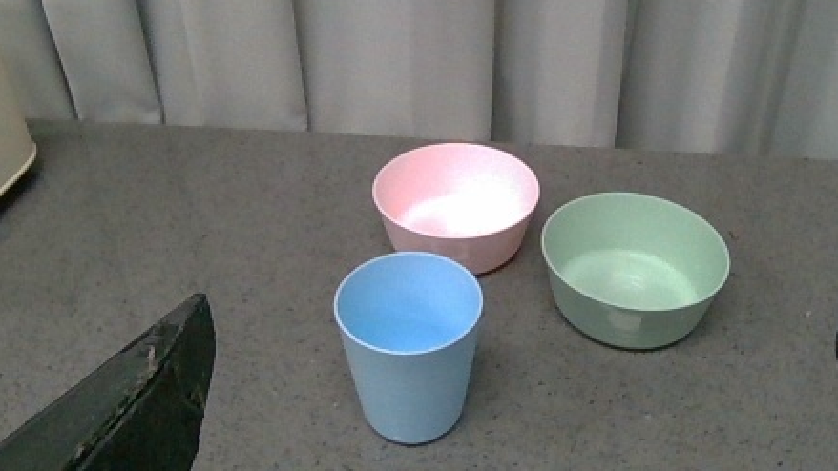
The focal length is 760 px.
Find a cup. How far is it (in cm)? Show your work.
Position in the image: (405, 307)
Edge pixels: (408, 252), (408, 443)
Size in the image = 443 - 252 = 191 px
Physical size ~ 10.2 cm
Distance = focal length * physical size / size in the image = 760 * 10.2 / 191 = 40.6 cm
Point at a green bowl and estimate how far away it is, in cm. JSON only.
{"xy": [640, 267], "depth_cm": 53.3}
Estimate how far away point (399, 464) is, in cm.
40.3
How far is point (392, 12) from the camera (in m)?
0.640
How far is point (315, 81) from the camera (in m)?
0.697
